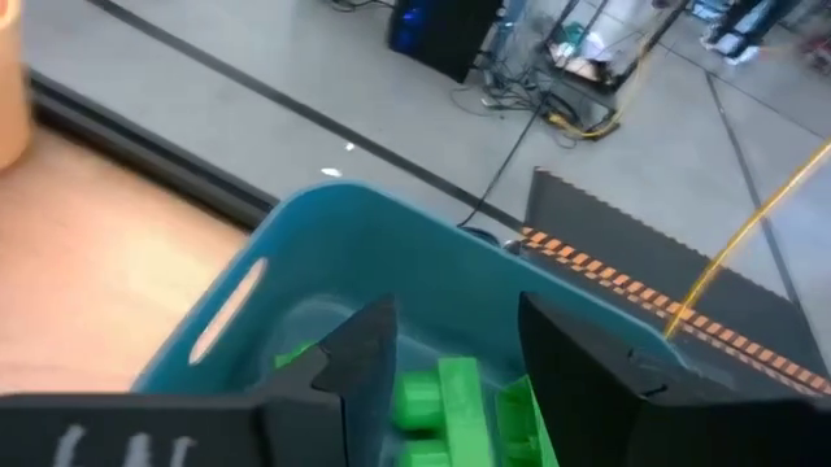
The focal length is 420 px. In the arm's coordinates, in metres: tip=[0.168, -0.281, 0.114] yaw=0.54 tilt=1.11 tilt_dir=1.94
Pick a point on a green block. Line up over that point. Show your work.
Green block: pixel (436, 397)
Where the gripper would land: (352, 436)
Gap right in the picture: about 0.030 m
Gap up in the picture: about 0.011 m
Picture right, in the arm's axes = (cos(yaw), sin(yaw)) = (cos(0.54), sin(0.54)) = (0.858, 0.514)
Picture up, in the arm's axes = (-sin(yaw), cos(yaw)) = (-0.514, 0.858)
Move = gap right * picture right + gap up * picture up = 0.030 * (0.858, 0.514) + 0.011 * (-0.514, 0.858) = (0.020, 0.025) m
New position = tip + move = (0.168, -0.281) + (0.020, 0.025) = (0.188, -0.256) m
Distance to move = sqrt(0.020^2 + 0.025^2) = 0.032 m
Lined up before the move (within 0.02 m)? 0.032 >= 0.02, so no
